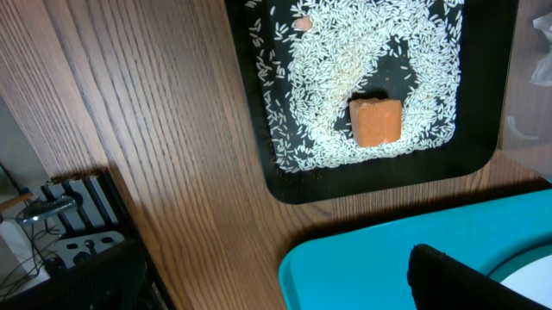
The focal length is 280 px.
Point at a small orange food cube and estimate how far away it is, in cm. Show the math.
Position in the image: (376, 114)
Edge pixels: (352, 123), (401, 120)
Size in the image = sqrt((401 - 352)^2 + (123 - 120)^2) = 49 px
Physical size: about 3.9 cm
Depth = focal length * physical size / size in the image = 280 * 3.9 / 49 = 22.3 cm
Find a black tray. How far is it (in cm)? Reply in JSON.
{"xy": [451, 160], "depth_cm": 26.3}
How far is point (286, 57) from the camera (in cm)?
22.3
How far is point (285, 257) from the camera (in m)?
0.299
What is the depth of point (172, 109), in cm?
24.0
